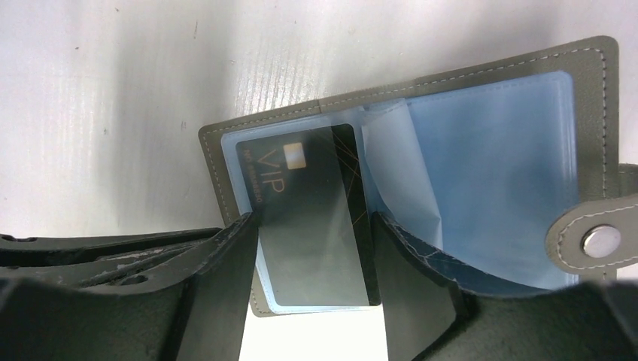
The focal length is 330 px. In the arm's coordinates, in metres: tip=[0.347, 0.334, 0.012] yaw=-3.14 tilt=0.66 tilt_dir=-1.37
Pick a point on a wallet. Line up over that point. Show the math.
Wallet: pixel (470, 150)
Spot straight below the gripper: (313, 218)
Gap right in the image ≈ 0.065 m
Gap up in the image ≈ 0.033 m
Image right, in the arm's axes = (cos(yaw), sin(yaw)) = (cos(-3.14), sin(-3.14)) = (-1.000, -0.002)
Image up, in the arm's axes = (-sin(yaw), cos(yaw)) = (0.002, -1.000)
Move = gap right · image right + gap up · image up = 0.065 · (-1.000, -0.002) + 0.033 · (0.002, -1.000) = (-0.065, -0.033) m
Target = tip + move = (0.347, 0.334) + (-0.065, -0.033) = (0.282, 0.301) m
Distance to move = √((-0.065)² + (-0.033)²) = 0.073 m
Lined up before moving (within 0.02 m)? 0.073 ≥ 0.02, so no
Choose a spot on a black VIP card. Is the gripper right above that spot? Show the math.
Black VIP card: pixel (299, 165)
Spot straight below the gripper: (313, 218)
Gap right in the image ≈ -0.006 m
Gap up in the image ≈ 0.024 m
Image right, in the arm's axes = (cos(yaw), sin(yaw)) = (cos(-3.14), sin(-3.14)) = (-1.000, -0.002)
Image up, in the arm's axes = (-sin(yaw), cos(yaw)) = (0.002, -1.000)
Move = gap right · image right + gap up · image up = -0.006 · (-1.000, -0.002) + 0.024 · (0.002, -1.000) = (0.006, -0.024) m
Target = tip + move = (0.347, 0.334) + (0.006, -0.024) = (0.353, 0.310) m
Distance to move = √(0.006² + (-0.024)²) = 0.025 m
Lined up (within 0.02 m)? 0.025 ≥ 0.02, so no
